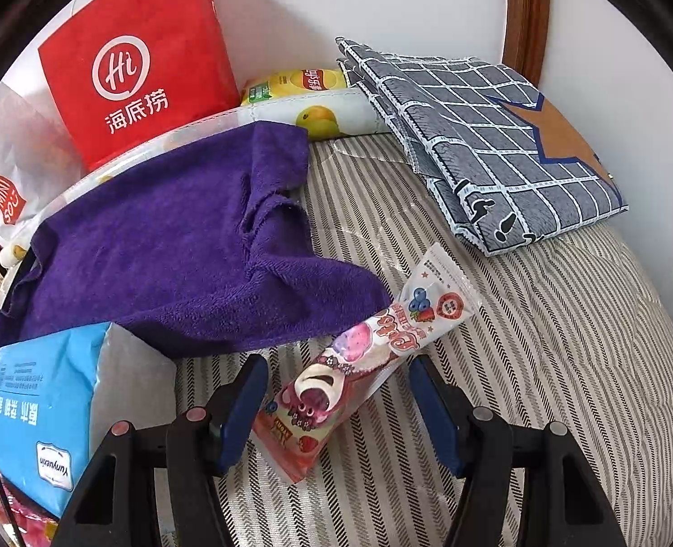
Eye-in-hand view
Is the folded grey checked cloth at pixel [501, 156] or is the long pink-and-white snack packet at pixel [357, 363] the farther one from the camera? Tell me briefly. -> The folded grey checked cloth is the more distant one.
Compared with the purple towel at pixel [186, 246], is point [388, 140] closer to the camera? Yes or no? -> No
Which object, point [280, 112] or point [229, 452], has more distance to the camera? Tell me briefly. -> Point [280, 112] is deeper.
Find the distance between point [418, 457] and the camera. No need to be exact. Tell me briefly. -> Estimated at 4 inches.
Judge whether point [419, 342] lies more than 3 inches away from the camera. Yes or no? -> Yes
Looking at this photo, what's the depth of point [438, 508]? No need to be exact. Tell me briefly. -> I'd say 3 inches.
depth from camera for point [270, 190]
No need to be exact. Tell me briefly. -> The depth is 6 inches.
